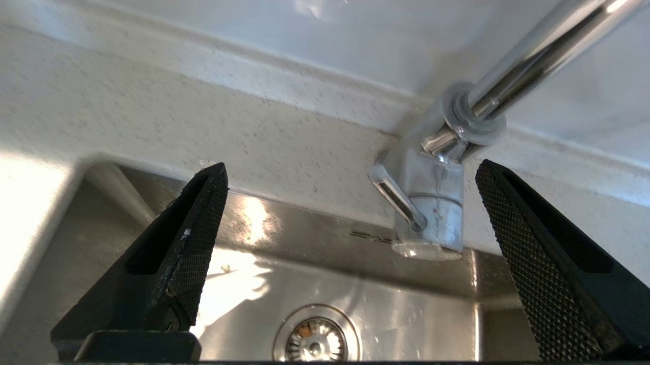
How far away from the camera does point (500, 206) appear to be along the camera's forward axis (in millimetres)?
101

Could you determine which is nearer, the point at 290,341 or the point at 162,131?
the point at 162,131

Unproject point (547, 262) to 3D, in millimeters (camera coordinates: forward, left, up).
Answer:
(78, -53, -18)

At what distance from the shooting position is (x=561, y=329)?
7.3 cm

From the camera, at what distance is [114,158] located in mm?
252

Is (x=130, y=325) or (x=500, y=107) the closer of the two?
(x=130, y=325)

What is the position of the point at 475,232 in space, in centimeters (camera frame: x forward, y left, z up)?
(33.7, -15.4, -4.7)

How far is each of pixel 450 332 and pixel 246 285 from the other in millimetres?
305

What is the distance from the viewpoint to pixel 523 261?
8.9 centimetres

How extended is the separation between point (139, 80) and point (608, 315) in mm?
323

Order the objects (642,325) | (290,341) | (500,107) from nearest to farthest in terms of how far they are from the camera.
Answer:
(642,325), (500,107), (290,341)

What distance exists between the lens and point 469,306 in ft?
1.632

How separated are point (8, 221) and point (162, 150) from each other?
10.8cm

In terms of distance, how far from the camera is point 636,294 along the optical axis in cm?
6.7

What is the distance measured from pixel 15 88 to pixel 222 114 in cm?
15.0

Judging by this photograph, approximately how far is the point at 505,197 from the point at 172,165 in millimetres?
242

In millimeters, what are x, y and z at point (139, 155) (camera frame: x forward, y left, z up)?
(257, 147, 25)

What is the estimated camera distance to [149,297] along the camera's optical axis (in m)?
0.068

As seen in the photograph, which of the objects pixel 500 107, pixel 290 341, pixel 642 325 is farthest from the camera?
pixel 290 341

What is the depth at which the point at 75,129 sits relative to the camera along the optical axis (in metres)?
0.249

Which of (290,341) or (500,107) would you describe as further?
(290,341)

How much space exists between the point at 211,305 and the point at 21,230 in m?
0.246

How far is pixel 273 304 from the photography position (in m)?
0.443
